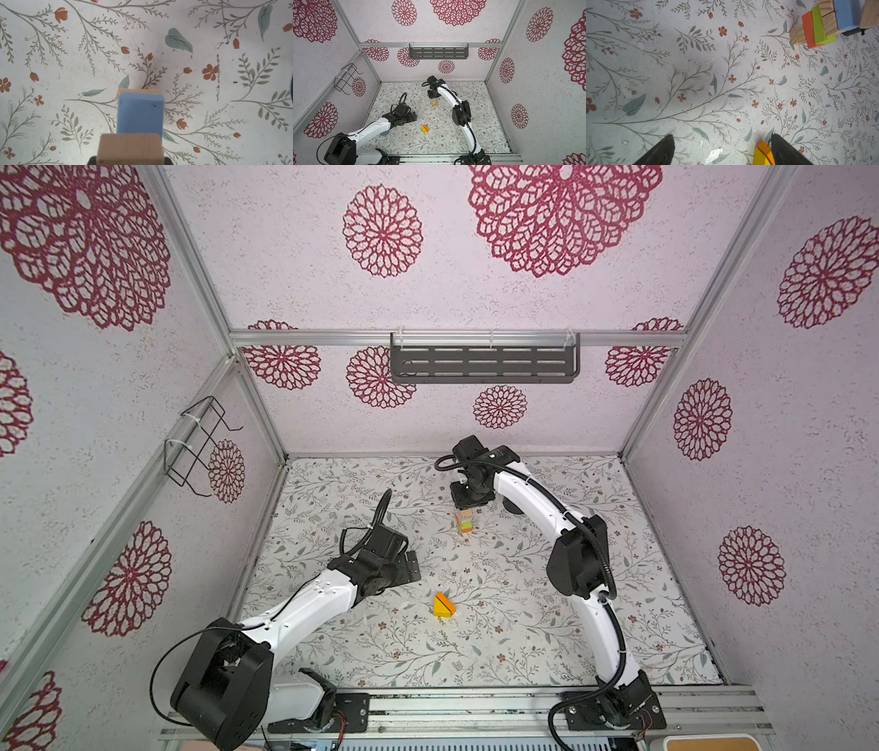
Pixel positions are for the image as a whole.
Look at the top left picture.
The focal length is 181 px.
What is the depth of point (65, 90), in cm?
20.8
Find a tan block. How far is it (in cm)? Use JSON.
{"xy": [130, 159], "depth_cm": 8.2}
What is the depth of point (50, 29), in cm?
20.4
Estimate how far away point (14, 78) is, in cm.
21.3
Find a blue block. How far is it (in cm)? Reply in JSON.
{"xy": [139, 114], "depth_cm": 10.9}
